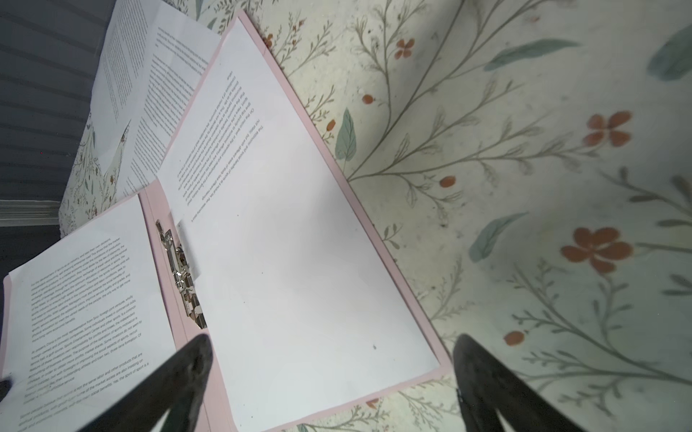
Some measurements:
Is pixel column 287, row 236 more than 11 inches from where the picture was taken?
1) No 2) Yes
1
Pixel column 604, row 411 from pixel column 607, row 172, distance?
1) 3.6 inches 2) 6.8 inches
1
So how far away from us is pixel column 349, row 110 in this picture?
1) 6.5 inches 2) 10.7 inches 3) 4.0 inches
1
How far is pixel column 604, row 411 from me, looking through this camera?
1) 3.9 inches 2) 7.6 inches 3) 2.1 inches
1
